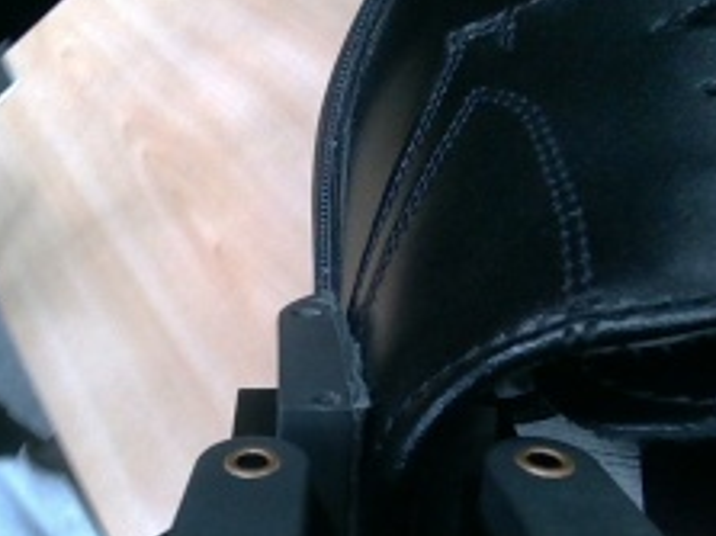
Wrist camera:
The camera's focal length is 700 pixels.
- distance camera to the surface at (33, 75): 46.6 cm
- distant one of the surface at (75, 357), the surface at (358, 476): The surface at (75, 357)
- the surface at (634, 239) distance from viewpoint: 8.7 cm
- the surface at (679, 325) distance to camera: 7.9 cm
